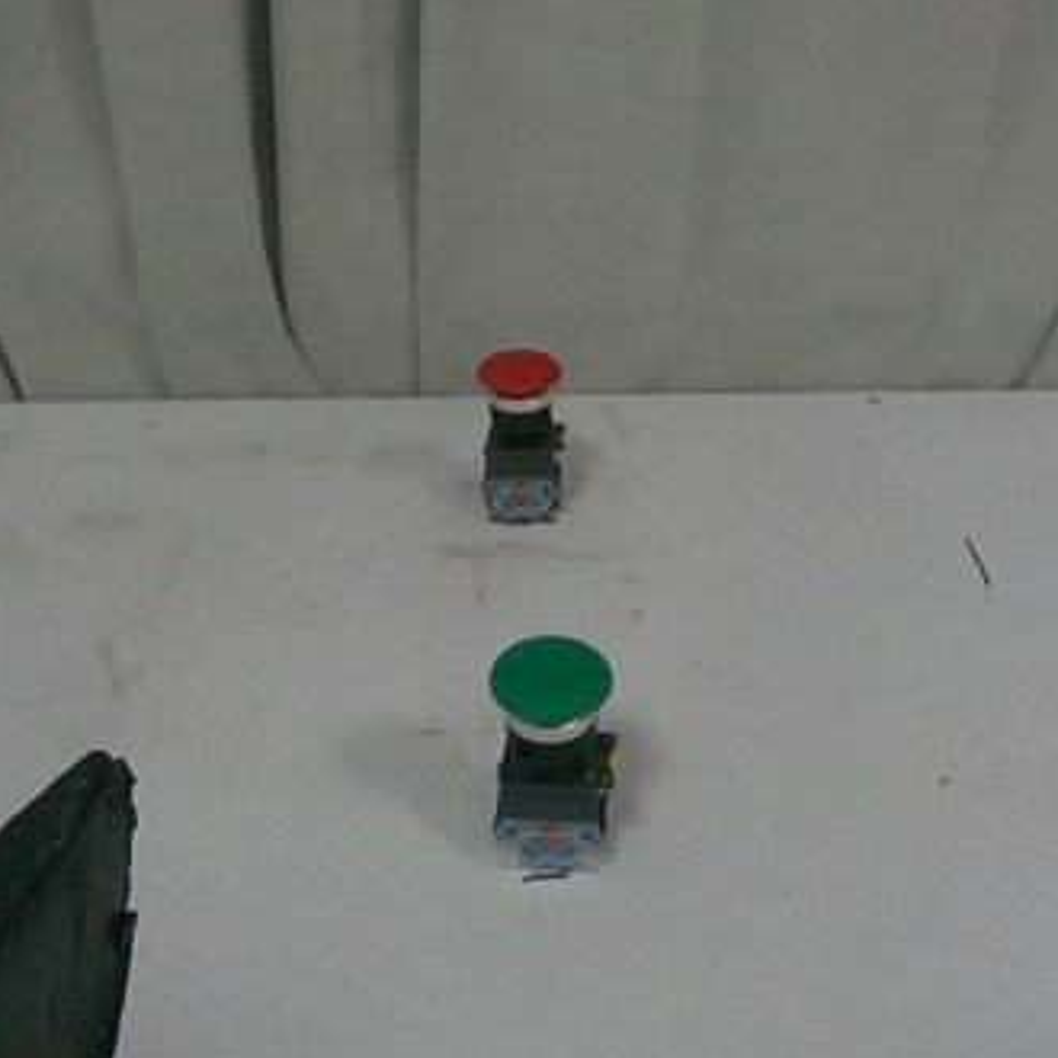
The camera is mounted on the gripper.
Question: In camera-relative terms, what left/right, up/down and forward/back movement carries the red button located at (x=520, y=373) to the position of the green button located at (x=549, y=681)? (Unit: cm) Count right and down and forward as positive.
Answer: +0.6, +10.9, -18.2

Question: Is the green button located at (x=549, y=681) skinnier than 8 centimetres?
Answer: yep

